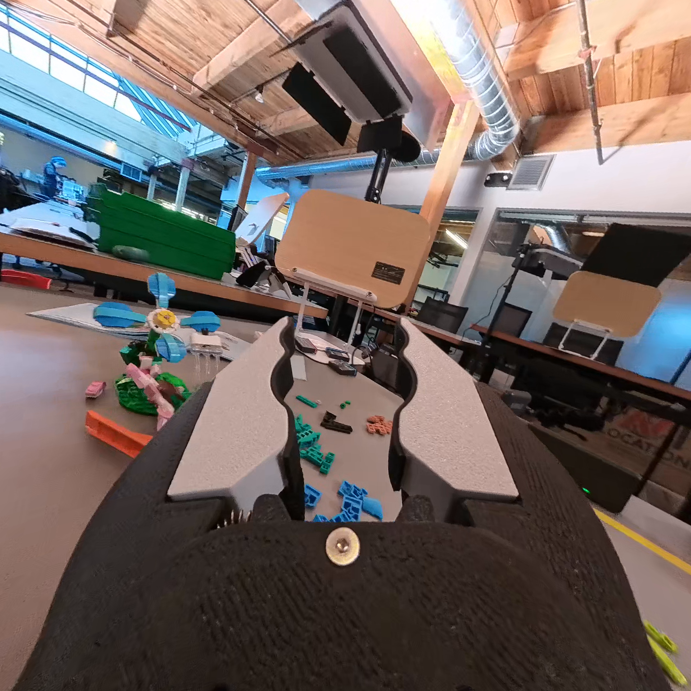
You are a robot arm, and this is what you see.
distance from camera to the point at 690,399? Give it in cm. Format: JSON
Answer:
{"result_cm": 110.8}
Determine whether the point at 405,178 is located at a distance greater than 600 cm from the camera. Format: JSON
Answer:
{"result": false}
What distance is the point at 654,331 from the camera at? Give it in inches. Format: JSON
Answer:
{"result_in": 112.2}
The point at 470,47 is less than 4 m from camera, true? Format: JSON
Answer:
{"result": true}
